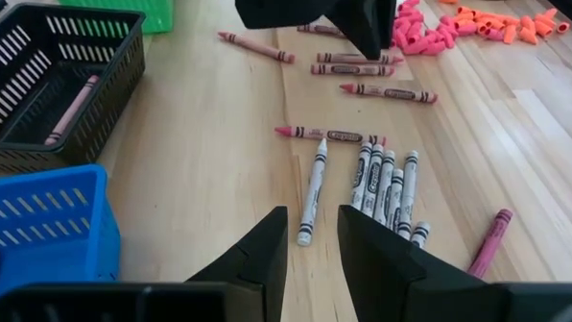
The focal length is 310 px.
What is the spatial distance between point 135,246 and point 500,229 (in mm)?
246

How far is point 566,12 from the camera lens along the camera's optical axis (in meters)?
0.408

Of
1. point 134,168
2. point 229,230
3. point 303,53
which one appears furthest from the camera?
point 303,53

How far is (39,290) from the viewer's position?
0.035m

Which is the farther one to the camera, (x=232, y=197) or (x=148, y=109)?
(x=148, y=109)

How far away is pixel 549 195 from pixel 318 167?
0.182 metres

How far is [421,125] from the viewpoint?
279 millimetres

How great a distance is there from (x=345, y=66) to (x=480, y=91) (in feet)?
0.447

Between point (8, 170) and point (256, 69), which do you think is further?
point (256, 69)

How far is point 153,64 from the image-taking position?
1.025 ft

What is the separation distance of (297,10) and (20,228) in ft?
0.663

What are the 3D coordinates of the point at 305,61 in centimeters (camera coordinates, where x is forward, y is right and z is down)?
(32.6, 2.1, -10.3)

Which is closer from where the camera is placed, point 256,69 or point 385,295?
point 385,295

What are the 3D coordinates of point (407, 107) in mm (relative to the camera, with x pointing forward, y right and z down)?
(292, 114, -50)

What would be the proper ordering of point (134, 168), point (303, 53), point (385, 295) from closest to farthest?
point (385, 295) < point (134, 168) < point (303, 53)

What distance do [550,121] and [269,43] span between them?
0.286m

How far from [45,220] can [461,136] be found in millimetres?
314

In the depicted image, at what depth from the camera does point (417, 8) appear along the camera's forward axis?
1.322 feet

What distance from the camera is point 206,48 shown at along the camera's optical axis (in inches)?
13.06

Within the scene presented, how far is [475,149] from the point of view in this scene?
26.5 cm

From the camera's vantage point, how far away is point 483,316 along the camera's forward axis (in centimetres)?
4.0

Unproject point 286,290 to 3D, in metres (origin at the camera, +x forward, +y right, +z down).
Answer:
(0.189, 0.000, 0.079)

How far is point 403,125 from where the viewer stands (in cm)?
27.8
